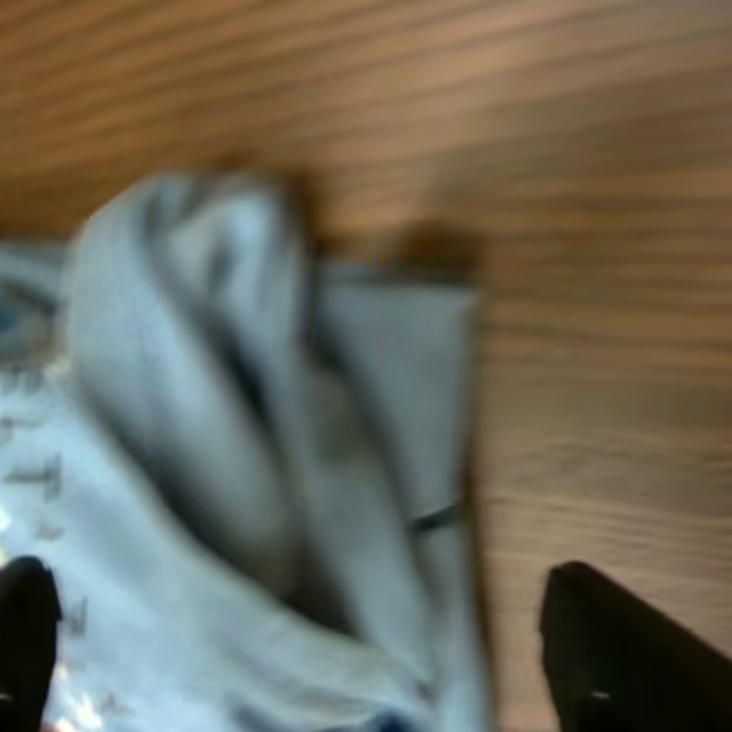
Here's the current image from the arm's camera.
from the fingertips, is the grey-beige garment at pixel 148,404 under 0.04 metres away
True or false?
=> false
